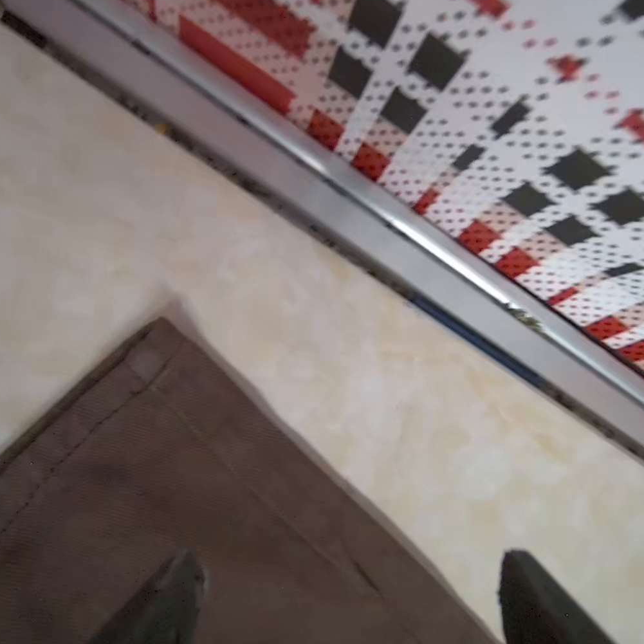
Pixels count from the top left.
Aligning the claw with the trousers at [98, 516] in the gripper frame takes 10.2 cm left and 5.6 cm down.
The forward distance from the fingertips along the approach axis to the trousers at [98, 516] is 6.4 cm.
